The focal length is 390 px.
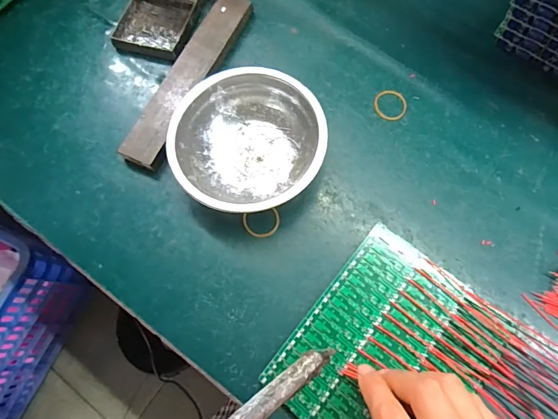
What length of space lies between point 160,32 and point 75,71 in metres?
0.092

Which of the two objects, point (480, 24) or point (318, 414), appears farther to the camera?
point (480, 24)

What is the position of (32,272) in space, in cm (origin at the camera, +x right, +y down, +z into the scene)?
(-46.7, 11.6, 77.3)

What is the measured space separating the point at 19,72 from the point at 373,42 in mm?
355

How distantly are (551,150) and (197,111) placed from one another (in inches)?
12.58

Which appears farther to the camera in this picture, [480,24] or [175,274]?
[480,24]

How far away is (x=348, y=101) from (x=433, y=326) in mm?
208

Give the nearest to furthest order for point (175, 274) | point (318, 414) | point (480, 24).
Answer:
1. point (318, 414)
2. point (175, 274)
3. point (480, 24)

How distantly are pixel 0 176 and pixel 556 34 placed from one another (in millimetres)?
513

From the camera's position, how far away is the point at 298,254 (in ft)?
1.069

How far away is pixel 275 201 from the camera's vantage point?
0.994 ft

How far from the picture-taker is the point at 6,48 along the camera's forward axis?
0.402 m

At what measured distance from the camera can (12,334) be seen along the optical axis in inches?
31.20

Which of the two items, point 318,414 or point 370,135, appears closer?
point 318,414

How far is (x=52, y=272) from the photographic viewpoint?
826mm

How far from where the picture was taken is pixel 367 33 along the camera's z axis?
380 mm

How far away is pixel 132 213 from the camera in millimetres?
344

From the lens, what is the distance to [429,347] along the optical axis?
0.289 metres

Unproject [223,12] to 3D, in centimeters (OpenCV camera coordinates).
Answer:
(-5.5, -19.9, 38.1)

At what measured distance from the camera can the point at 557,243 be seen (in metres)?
0.316

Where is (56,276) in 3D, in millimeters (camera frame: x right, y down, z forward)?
(-462, 137, 846)

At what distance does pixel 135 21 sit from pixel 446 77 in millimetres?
320

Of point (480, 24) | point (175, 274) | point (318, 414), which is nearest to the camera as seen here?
point (318, 414)
